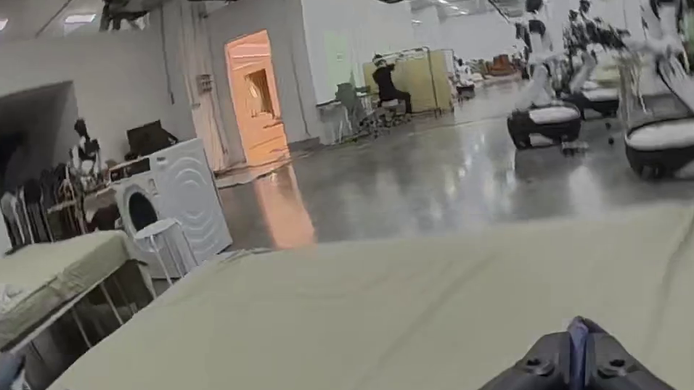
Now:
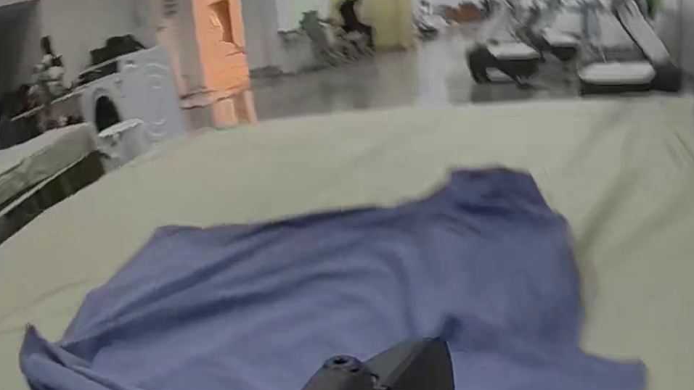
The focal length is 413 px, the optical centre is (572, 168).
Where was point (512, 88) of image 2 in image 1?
[556, 154]
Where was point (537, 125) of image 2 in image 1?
[602, 261]
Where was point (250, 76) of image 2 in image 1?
[290, 149]
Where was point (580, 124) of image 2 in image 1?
[652, 254]
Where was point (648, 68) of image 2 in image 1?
out of view
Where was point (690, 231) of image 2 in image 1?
out of view
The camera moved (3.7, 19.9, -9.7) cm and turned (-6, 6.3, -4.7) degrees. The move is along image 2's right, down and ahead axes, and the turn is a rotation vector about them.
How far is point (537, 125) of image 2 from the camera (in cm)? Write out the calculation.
In image 1: (602, 261)
Lens distortion: small
With the camera's turn undone = (602, 261) rotated by (6, -6.3, 4.7) degrees = (551, 217)
Parallax in y = 217 - 125 = 92 px
Pixels from centre = 217 - 168 = 49 px
Depth = (focal length * move down - pixels from centre * move ahead) / parallax = (413 * 19.9 - 49 * (-9.7)) / 92 = (8218.7 - (-475.3)) / 92 = 8694 / 92 = 94.5 cm
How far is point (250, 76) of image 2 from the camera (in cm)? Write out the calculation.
In image 1: (290, 149)
Lens distortion: too large to triangulate
Depth ≈ 587.8 cm
